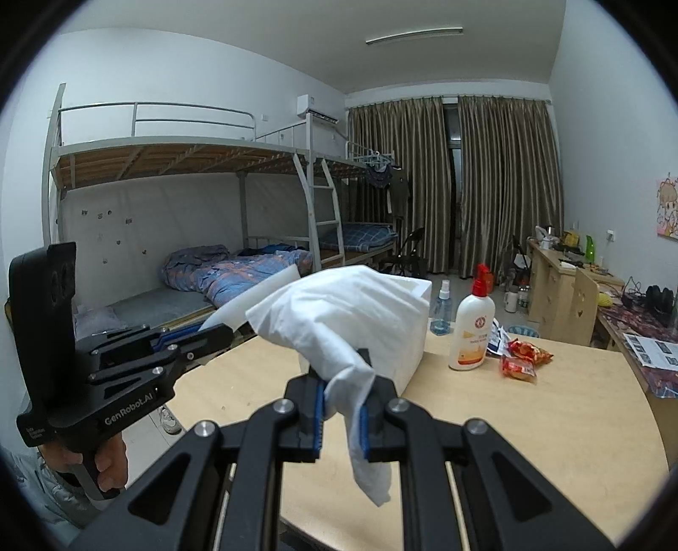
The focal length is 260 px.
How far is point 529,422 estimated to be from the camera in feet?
0.88

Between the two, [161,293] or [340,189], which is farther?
[340,189]

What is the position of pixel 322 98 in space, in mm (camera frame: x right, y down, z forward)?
(-252, -2861, 3158)

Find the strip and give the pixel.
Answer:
(254, 301)

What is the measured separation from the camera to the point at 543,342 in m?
0.46

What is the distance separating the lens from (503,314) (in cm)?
222.4

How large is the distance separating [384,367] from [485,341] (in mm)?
374

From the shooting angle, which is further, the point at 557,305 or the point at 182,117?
the point at 182,117

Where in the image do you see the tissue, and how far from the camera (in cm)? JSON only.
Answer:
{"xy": [339, 314], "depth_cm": 11.5}

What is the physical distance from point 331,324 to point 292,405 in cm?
4.2

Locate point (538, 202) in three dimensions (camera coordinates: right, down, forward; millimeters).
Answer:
(2578, -1109, 2491)

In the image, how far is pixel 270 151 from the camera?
1.69 meters

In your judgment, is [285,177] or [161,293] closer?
[161,293]

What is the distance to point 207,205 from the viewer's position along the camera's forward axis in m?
2.16

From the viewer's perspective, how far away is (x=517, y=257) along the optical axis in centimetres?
241.5

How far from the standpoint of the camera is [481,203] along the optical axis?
2.95 m

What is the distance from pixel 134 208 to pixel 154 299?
79.6cm

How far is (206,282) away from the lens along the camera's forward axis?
1447 mm

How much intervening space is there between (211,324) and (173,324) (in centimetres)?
135.7
